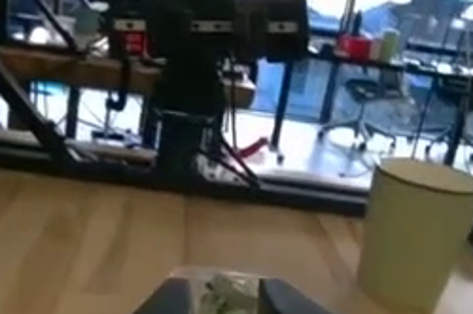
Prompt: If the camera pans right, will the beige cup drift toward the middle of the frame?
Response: Yes.

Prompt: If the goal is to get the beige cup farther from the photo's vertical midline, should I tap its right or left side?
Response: Left.

